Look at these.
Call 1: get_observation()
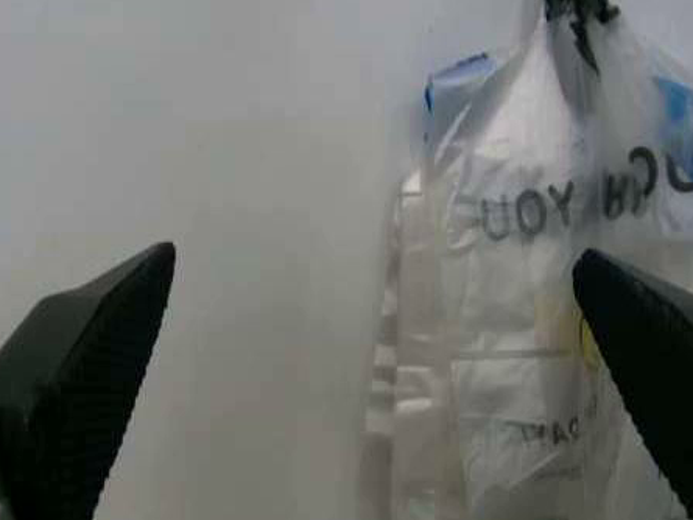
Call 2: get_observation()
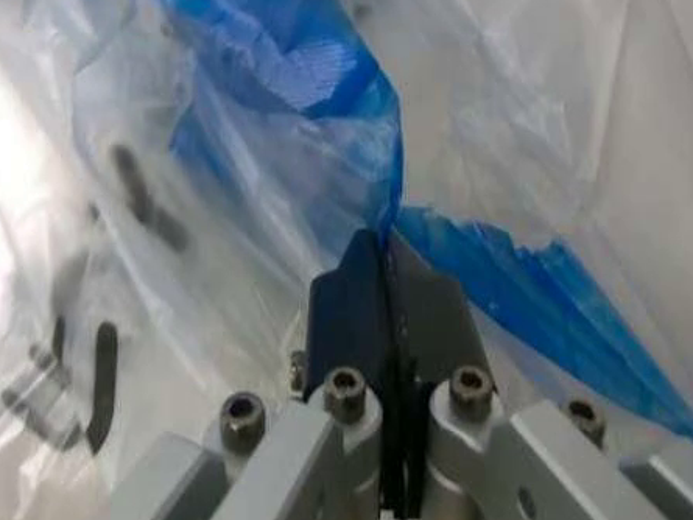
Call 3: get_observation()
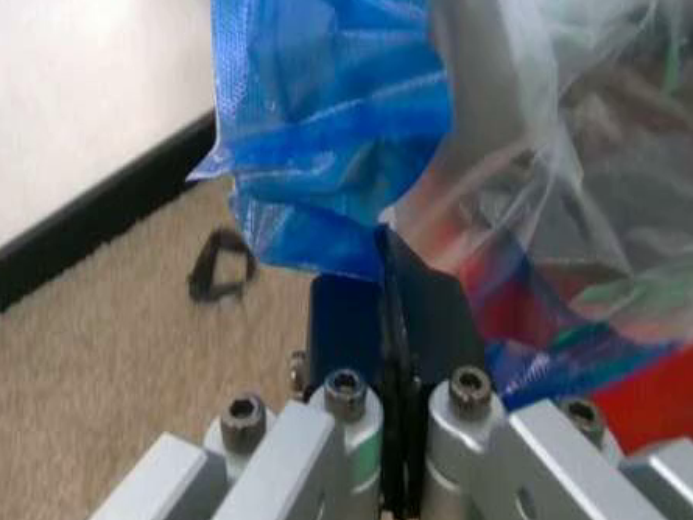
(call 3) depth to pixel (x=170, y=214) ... 501 mm.
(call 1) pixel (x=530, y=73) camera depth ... 443 mm.
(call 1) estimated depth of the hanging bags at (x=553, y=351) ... 437 mm.
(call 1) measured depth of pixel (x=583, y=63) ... 437 mm.
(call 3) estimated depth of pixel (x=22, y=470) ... 404 mm.
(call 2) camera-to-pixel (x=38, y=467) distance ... 187 mm.
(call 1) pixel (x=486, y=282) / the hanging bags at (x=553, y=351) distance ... 72 mm.
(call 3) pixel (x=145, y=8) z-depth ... 408 mm.
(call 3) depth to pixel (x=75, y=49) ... 401 mm.
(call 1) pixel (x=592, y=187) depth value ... 448 mm.
